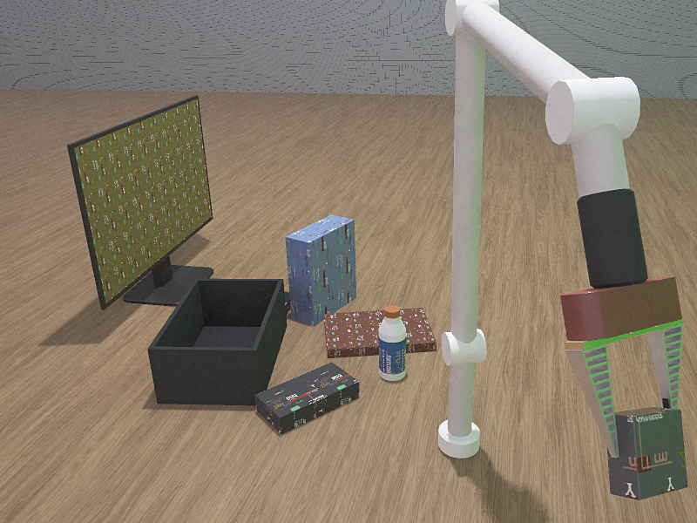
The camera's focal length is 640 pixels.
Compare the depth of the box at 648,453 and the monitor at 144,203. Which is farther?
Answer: the monitor
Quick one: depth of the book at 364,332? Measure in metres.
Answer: 1.38 metres
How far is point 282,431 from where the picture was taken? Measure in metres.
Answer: 1.11 metres
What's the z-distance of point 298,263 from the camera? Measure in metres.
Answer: 1.41 metres
